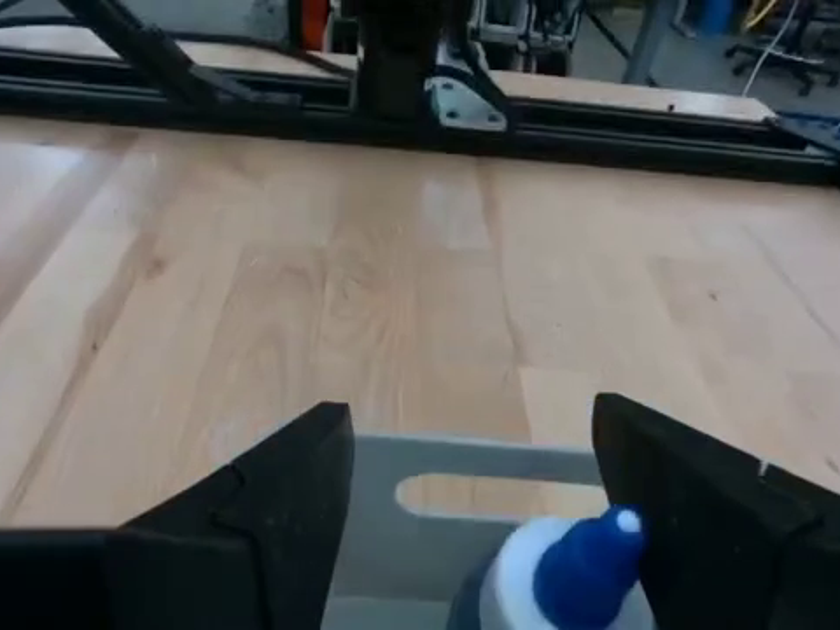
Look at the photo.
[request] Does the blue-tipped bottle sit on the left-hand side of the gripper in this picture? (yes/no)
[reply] no
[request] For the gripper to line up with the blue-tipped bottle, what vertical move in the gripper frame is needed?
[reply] down 0.4 inches
